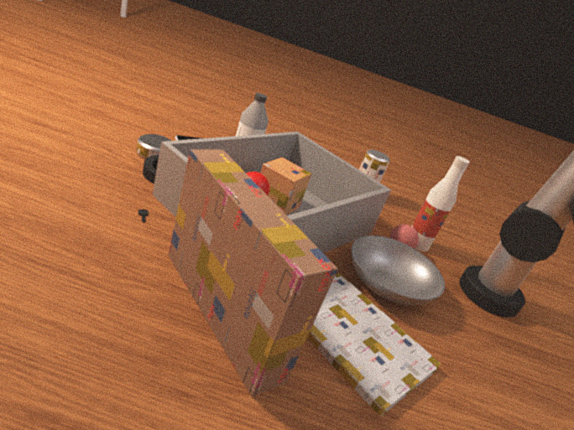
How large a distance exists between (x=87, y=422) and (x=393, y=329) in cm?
46.7

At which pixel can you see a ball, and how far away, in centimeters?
(405, 235), 94.1 centimeters

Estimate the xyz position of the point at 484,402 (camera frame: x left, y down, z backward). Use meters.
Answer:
(-0.303, 0.288, -0.664)

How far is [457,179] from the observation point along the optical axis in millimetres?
939

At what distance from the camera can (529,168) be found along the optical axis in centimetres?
204.9

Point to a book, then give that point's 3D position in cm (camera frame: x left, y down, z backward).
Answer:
[368,347], at (-12.7, 20.5, -66.9)

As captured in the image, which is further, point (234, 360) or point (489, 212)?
point (489, 212)

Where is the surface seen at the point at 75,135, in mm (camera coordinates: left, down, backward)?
(487, -184, -994)

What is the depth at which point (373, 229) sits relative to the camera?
1.04 m

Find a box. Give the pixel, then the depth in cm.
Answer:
(247, 269), 53.5 cm

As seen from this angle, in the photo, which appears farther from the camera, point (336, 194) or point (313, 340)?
point (336, 194)

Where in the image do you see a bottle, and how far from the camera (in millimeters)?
(438, 204), 957 millimeters

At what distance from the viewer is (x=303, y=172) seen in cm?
95.8

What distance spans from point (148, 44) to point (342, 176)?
1320mm

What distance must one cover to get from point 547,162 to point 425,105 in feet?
2.47

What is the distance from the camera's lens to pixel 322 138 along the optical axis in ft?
4.92

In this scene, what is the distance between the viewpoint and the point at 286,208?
941 millimetres

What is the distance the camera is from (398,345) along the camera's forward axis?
69.2 cm

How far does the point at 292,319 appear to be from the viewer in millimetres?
496

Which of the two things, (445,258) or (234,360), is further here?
(445,258)

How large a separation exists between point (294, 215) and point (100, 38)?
1.45 meters
